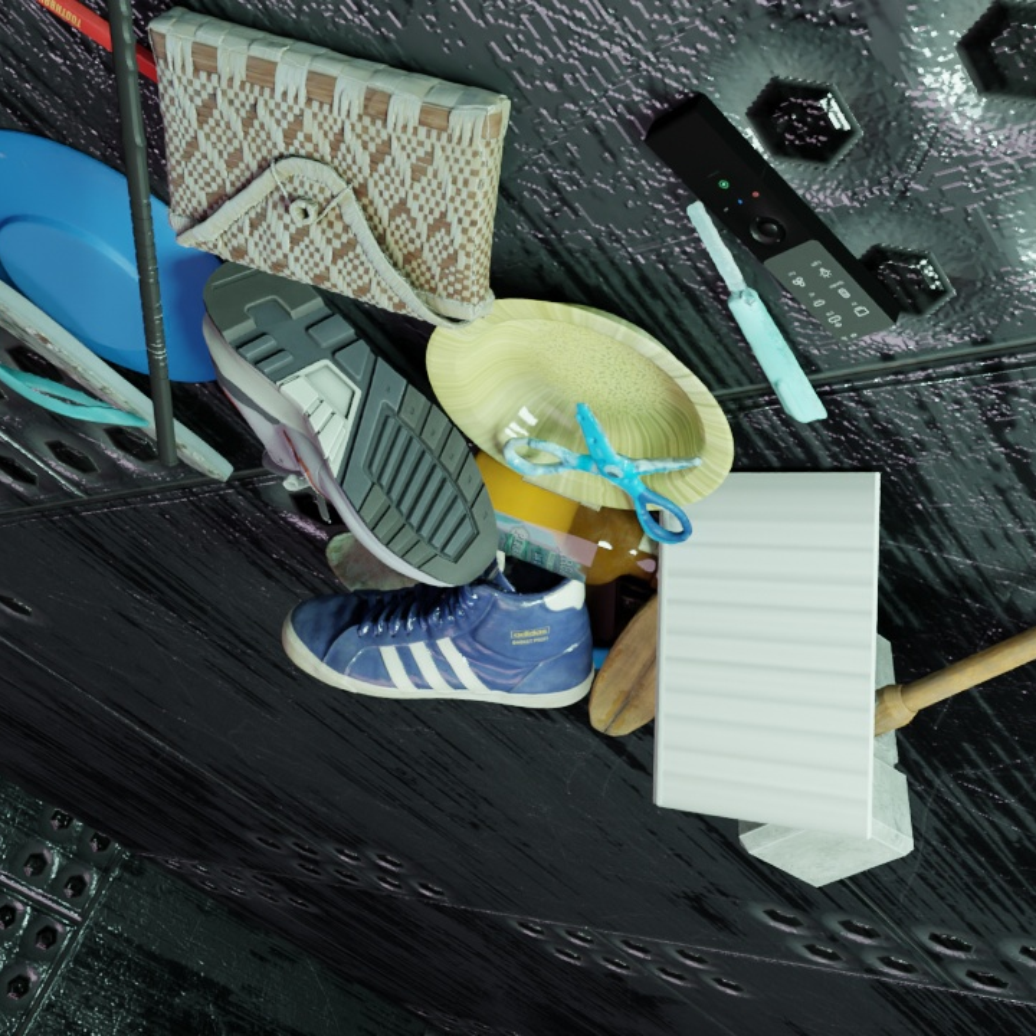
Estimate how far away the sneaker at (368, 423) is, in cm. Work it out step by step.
Edges: (205, 286), (493, 564)
True span across the view ≈ 25.5 cm
Span in pixels = √((493 − 205)² + (564 − 286)²) = 400 px
Focal length ≈ 1320 px
Distance = focal length × true span / span in pixels = 1320 × 25.5 / 400 = 84.2 cm
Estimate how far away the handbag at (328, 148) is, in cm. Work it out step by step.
Edges: (151, 21), (487, 313)
True span across the view ≈ 22.1 cm
Span in pixels = √((487 − 151)² + (313 − 21)²) = 445 px
Distance = focal length × true span / span in pixels = 1320 × 22.1 / 445 = 65.6 cm
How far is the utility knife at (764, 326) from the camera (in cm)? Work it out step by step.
Edges: (689, 205), (811, 422)
True span across the view ≈ 12.7 cm
Span in pixels = √((811 − 689)² + (422 − 205)²) = 249 px
Distance = focal length × true span / span in pixels = 1320 × 12.7 / 249 = 67.3 cm
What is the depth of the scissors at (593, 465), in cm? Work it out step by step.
Edges: (505, 442), (691, 534)
True span across the view ≈ 12.3 cm
Span in pixels = √((691 − 505)² + (534 − 442)²) = 208 px
Distance = focal length × true span / span in pixels = 1320 × 12.3 / 208 = 78.1 cm
